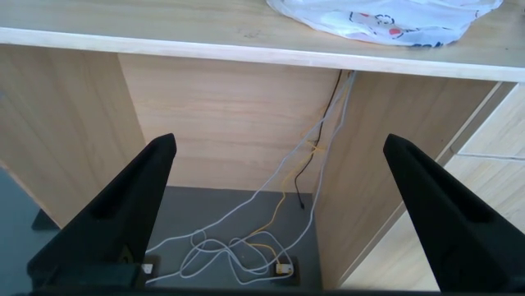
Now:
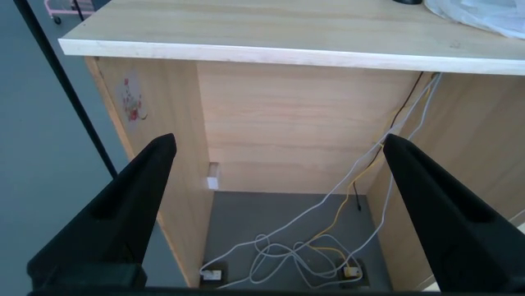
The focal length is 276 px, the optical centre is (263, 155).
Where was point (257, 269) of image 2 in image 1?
[189, 264]
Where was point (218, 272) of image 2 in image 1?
[149, 266]
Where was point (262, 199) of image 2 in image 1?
[206, 194]
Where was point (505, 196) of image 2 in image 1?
[389, 193]
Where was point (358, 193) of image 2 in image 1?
[301, 191]
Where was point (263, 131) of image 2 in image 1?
[196, 125]
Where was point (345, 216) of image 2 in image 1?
[287, 214]
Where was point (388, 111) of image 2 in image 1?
[316, 109]
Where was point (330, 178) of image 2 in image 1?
[273, 176]
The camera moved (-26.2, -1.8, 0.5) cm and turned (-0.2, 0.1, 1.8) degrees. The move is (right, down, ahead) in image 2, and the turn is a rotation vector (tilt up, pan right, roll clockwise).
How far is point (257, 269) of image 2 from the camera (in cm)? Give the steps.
In image 1: (189, 264)
Lens distortion: small
With the camera's turn undone = (189, 264) rotated by (0.2, -0.1, -1.8) degrees = (192, 265)
Shift in x = 192 - 257 = -65 px
Pixels from centre = 192 - 263 = -71 px
Depth = (focal length * move right - pixels from centre * move ahead) / shift = (276 * (-26.2) - (-71) * 0.5) / (-65) = (-7231.2 - (-35.5)) / (-65) = -7195.7 / (-65) = 110.7 cm
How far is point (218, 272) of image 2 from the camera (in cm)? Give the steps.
In image 1: (149, 266)
Lens distortion: small
With the camera's turn undone = (149, 266) rotated by (0.2, -0.1, -1.8) degrees = (152, 268)
Shift in x = 152 - 218 = -66 px
Pixels from centre = 152 - 263 = -111 px
Depth = (focal length * move right - pixels from centre * move ahead) / shift = (276 * (-26.2) - (-111) * 0.5) / (-66) = (-7231.2 - (-55.5)) / (-66) = -7175.7 / (-66) = 108.7 cm
